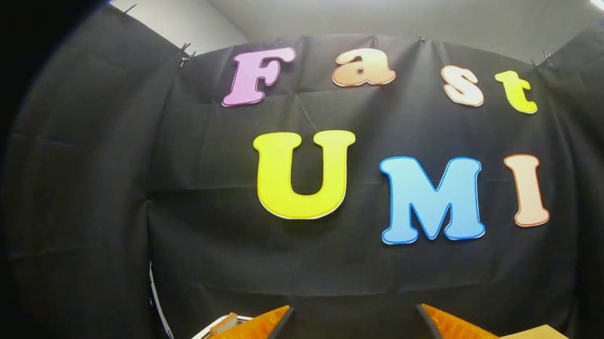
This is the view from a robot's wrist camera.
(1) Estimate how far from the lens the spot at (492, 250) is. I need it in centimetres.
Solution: 53.9
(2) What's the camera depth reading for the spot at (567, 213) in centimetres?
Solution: 48.1
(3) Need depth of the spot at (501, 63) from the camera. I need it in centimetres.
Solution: 78.8
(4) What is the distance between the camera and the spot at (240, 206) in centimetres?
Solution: 73.7
